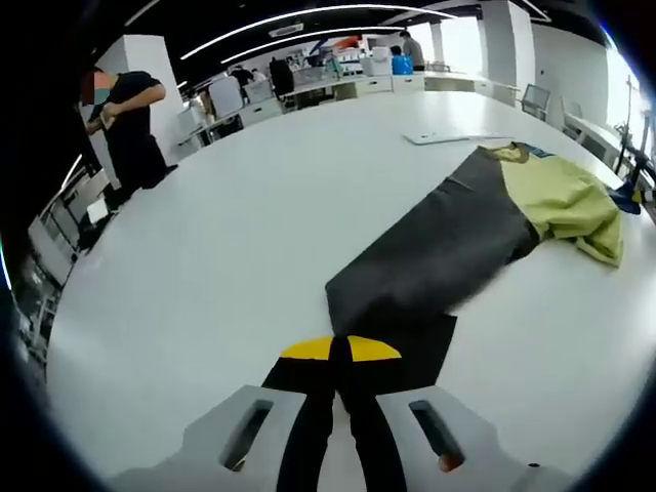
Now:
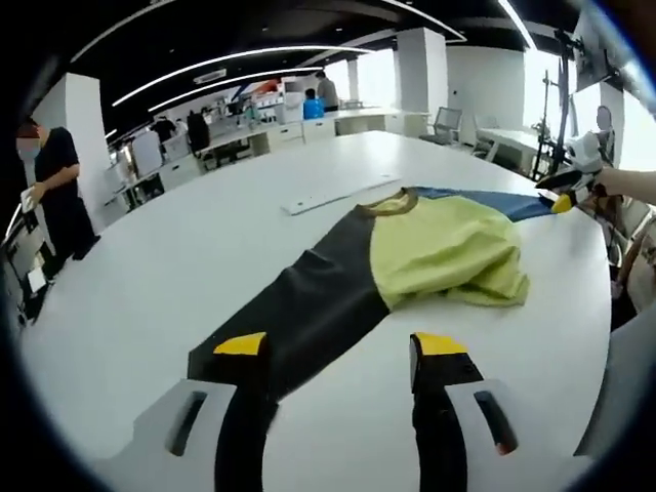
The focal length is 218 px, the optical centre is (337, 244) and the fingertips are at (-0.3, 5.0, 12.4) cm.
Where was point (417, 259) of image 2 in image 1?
[547, 200]
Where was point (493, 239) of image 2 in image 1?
[605, 198]
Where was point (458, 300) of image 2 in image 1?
[580, 249]
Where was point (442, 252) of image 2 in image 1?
[570, 195]
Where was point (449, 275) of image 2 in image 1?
[578, 218]
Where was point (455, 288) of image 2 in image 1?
[581, 238]
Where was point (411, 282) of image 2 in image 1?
[553, 216]
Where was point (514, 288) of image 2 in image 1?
[618, 249]
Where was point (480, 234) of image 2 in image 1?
[594, 187]
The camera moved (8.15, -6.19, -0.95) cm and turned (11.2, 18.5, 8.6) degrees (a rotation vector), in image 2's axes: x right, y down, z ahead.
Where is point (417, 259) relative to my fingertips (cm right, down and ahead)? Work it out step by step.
In image 1: (547, 200)
Lens distortion: too large to triangulate
Depth ≈ 24.6 cm
Right of the camera ≈ 9.5 cm
Down from the camera ≈ 1.8 cm
Offset = (right, down, depth) - fingertips = (9.5, 1.8, 24.6) - (-0.3, 5.0, 12.4) = (9.8, -3.2, 12.2) cm
Between the fingers? no
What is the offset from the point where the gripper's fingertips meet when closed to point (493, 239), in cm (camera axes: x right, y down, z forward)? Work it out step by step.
In image 1: (605, 198)
Lens distortion: too large to triangulate
Depth ≈ 20.2 cm
Right of the camera ≈ 17.8 cm
Down from the camera ≈ -0.6 cm
Offset = (right, down, depth) - fingertips = (17.8, -0.6, 20.2) - (-0.3, 5.0, 12.4) = (18.1, -5.6, 7.8) cm
Between the fingers? no
